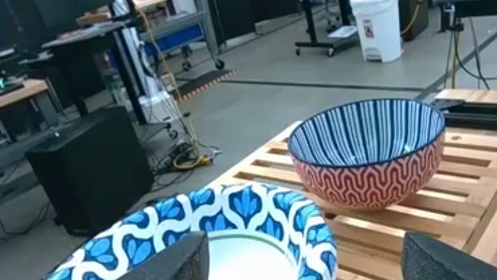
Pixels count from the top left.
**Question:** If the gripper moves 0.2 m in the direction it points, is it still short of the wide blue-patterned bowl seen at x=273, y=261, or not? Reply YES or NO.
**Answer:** NO

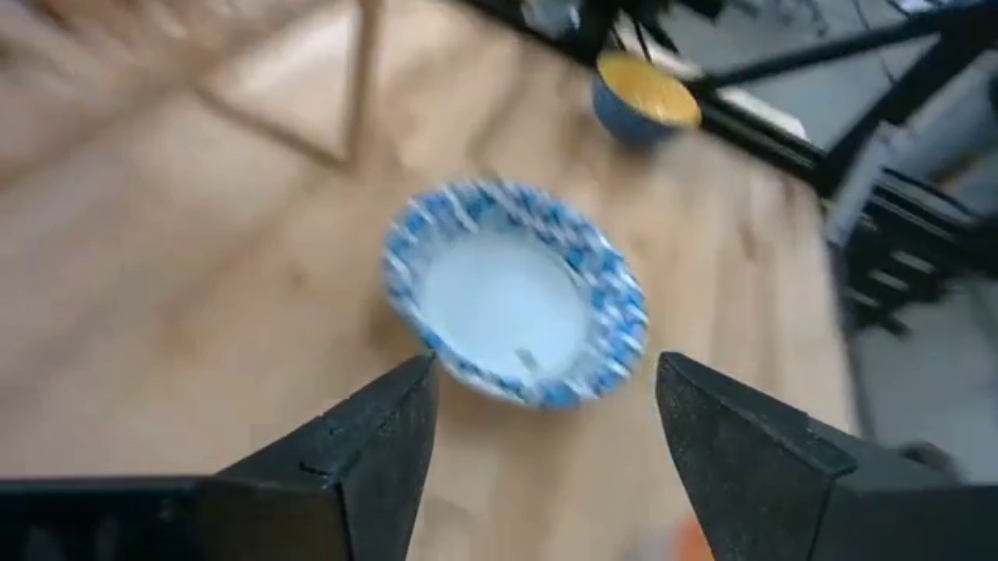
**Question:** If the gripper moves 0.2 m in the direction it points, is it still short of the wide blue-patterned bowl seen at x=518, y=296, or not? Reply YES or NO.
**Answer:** YES

